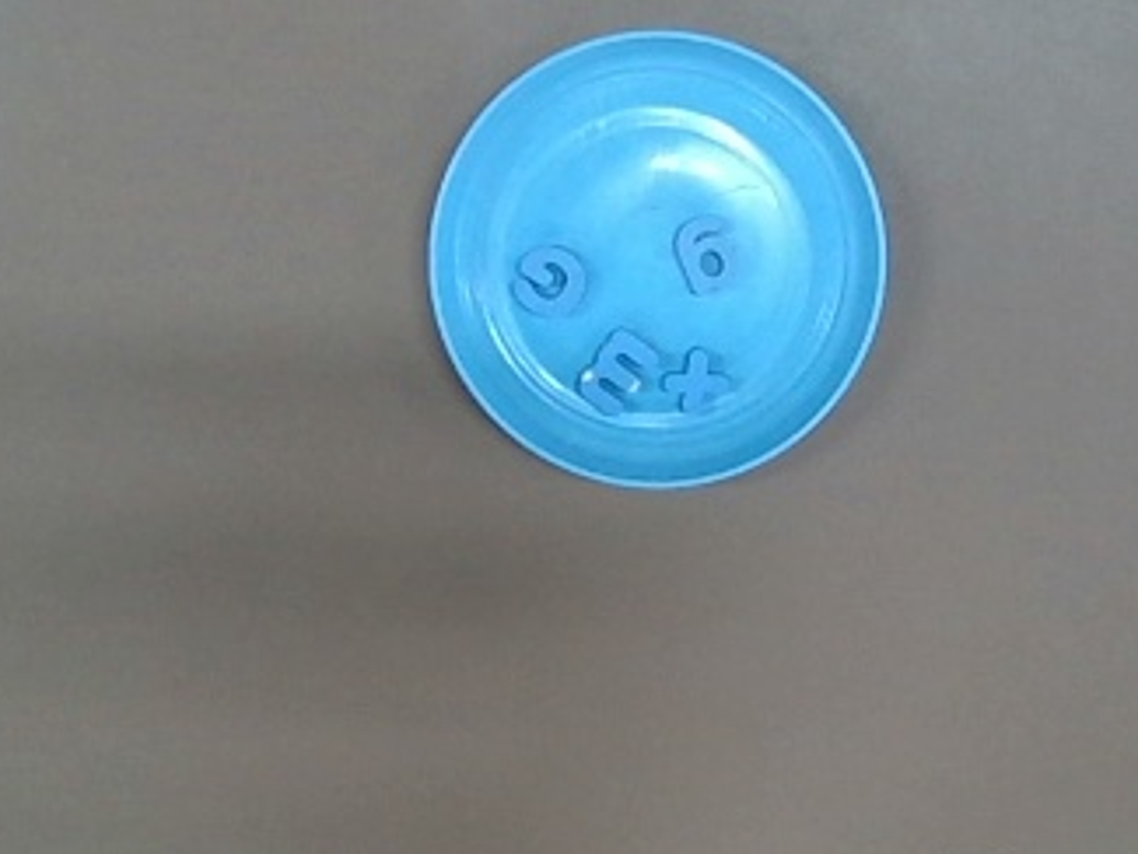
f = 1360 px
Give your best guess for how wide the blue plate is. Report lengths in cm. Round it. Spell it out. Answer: twenty centimetres
